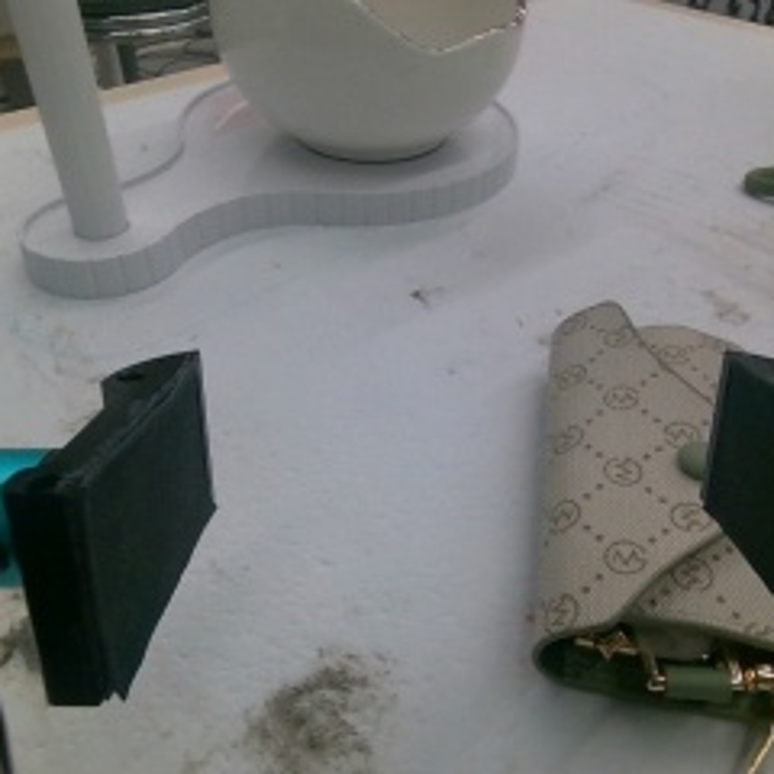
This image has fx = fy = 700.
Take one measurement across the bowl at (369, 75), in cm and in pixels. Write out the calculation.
Actual span ≈ 11.5 cm
Opposite edges: (233, 80), (504, 80)
Span in pixels = 504 - 233 = 271 px
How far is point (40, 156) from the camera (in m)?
0.337
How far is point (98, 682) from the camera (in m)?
0.073
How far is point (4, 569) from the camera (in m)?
0.076
